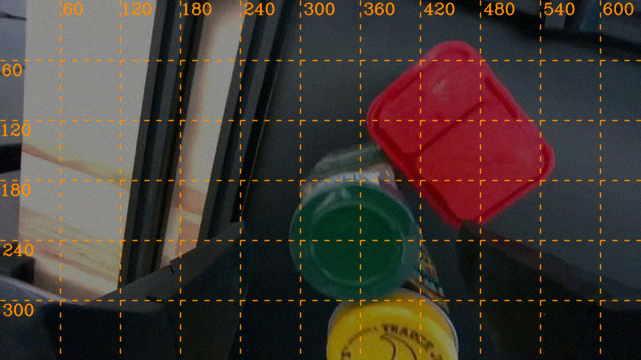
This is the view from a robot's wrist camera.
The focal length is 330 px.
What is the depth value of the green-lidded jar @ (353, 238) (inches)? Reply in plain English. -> The green-lidded jar @ (353, 238) sits about 4.4 in away.
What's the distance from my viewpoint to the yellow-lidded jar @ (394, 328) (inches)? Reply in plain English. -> Roughly 4.6 in from the viewpoint.
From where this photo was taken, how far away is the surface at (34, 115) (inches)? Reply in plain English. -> Its depth is about 9.6 in.
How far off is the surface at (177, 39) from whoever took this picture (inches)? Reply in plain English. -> About 8.0 in.
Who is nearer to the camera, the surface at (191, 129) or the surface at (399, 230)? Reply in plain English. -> The surface at (399, 230) sits closer.
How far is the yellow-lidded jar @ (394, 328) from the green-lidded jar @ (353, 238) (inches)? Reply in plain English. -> Just about 1.5 in.
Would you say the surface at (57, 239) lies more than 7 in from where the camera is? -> Yes
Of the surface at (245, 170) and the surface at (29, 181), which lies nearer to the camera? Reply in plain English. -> The surface at (245, 170) is in front.
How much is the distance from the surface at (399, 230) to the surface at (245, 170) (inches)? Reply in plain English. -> Straight line: 5.5 in.
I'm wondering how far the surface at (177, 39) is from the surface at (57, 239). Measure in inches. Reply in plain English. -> They're about 7.9 in apart.
